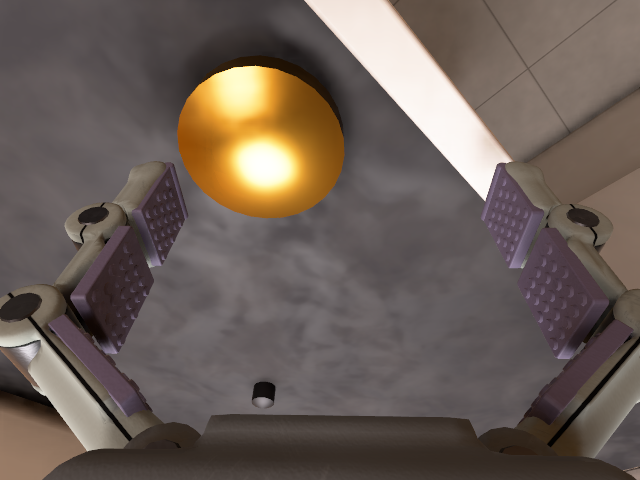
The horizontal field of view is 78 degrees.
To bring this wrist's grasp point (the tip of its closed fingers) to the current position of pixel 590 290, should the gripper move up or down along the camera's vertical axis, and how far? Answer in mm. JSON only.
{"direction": "down", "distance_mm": 29}

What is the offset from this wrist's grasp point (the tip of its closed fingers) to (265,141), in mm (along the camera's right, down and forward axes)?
(-24, -17, 2)

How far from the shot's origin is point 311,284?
0.715 feet

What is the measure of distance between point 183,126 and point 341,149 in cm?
5.9

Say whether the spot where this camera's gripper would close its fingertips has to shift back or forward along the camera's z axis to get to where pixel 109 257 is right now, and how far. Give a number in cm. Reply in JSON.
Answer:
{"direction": "back", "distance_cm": 4.2}

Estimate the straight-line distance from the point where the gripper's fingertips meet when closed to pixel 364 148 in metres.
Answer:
0.035

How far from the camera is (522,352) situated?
0.255m

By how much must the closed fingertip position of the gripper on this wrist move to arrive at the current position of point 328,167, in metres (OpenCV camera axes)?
(-0.001, -0.010, 0.015)

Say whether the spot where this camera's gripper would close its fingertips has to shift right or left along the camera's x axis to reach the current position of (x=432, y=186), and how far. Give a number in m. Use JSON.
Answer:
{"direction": "right", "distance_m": 0.045}

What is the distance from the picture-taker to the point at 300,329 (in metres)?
0.244

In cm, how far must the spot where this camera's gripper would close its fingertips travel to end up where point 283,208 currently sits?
3.4

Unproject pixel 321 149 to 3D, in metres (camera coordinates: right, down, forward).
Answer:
(0.001, -0.033, 0.147)

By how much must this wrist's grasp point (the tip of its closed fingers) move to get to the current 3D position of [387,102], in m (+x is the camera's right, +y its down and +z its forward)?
(0.021, -0.035, 0.013)

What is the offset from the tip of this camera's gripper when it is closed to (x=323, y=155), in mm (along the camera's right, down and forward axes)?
(-3, -14, 10)

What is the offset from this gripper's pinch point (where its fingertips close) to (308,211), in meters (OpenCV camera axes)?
(-0.010, 0.005, 0.047)

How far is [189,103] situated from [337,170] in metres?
0.059

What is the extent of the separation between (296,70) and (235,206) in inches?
2.35

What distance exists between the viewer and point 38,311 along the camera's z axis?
83mm

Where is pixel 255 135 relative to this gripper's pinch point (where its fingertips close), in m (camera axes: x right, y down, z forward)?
(-0.027, -0.019, 0.000)

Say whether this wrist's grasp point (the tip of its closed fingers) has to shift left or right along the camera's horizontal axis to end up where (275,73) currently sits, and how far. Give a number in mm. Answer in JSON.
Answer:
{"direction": "left", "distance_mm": 20}
